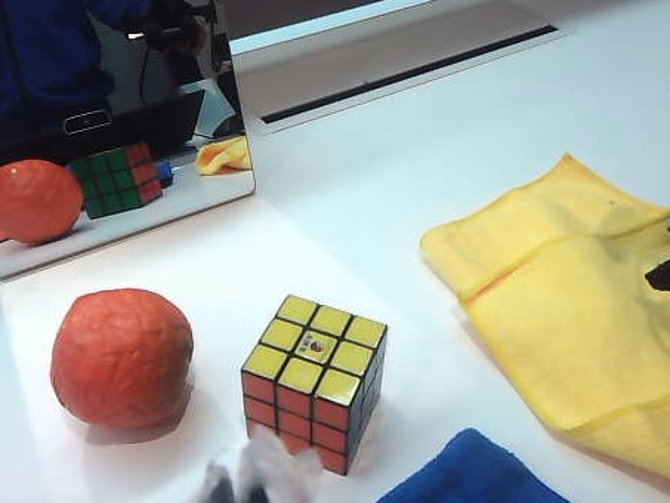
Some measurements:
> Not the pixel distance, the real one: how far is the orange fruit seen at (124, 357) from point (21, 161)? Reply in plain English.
Estimated: 183 mm.
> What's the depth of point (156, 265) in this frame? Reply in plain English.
Estimated at 453 mm.
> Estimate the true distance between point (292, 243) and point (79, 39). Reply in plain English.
That's roughly 192 mm.
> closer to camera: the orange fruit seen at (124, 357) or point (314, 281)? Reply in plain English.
The orange fruit seen at (124, 357) sits closer.
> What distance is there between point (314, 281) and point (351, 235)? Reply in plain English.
Looks like 54 mm.
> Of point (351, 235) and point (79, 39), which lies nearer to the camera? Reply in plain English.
Point (79, 39), I think.
